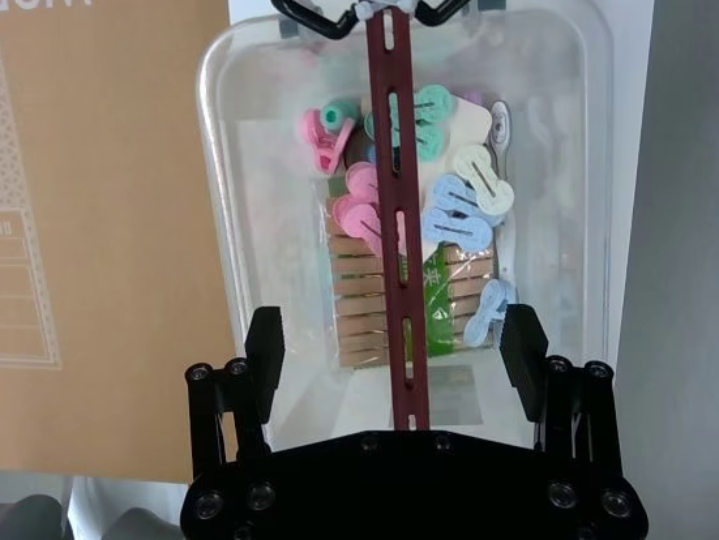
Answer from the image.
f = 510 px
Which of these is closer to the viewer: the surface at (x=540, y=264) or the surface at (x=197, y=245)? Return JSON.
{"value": "surface at (x=540, y=264)"}
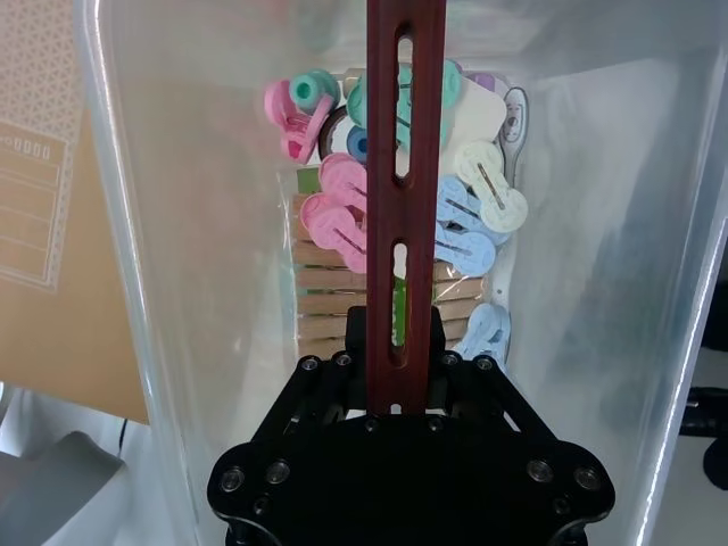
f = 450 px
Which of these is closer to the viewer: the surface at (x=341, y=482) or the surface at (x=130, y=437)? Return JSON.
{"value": "surface at (x=341, y=482)"}
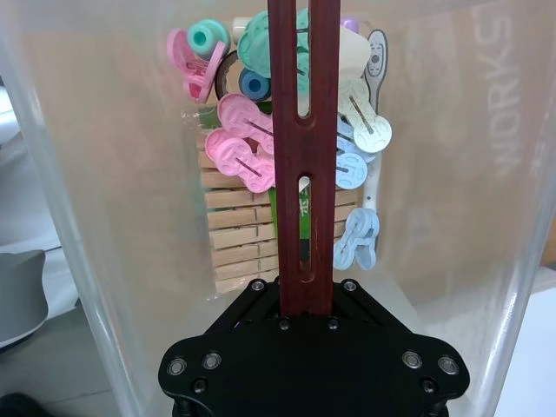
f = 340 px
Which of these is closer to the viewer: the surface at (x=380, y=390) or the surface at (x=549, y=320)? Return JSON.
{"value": "surface at (x=380, y=390)"}
